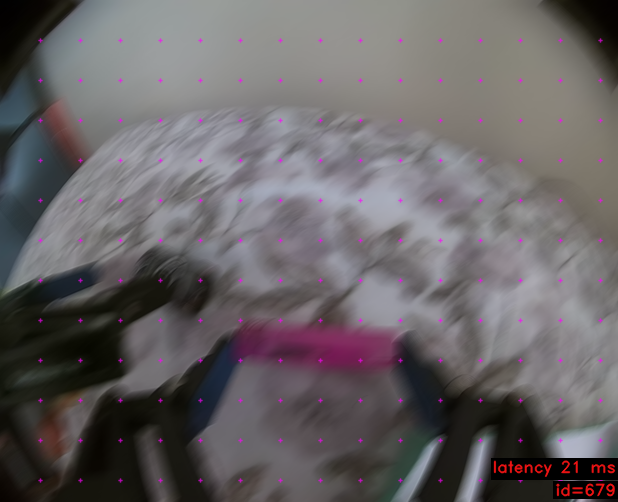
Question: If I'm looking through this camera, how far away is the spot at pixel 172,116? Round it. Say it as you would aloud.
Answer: Thirty-seven centimetres

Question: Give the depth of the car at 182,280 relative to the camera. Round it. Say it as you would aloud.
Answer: Thirteen centimetres

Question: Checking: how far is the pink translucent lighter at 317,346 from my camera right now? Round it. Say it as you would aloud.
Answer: Eleven centimetres

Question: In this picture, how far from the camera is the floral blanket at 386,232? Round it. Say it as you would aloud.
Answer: Sixteen centimetres

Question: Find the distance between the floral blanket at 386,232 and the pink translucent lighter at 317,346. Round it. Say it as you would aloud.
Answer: Ten centimetres

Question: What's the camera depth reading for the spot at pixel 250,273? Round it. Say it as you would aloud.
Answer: Fifteen centimetres

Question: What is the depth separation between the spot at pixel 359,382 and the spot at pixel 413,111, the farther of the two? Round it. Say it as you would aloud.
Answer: Eleven centimetres

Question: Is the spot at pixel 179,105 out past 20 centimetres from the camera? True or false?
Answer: True

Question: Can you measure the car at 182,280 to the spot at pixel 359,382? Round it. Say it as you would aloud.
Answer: Twelve centimetres

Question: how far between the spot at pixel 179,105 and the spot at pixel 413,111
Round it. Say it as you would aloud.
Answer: Forty-four centimetres

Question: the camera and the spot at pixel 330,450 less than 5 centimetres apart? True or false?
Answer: False

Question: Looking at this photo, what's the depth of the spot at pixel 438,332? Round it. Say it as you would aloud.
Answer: Thirteen centimetres

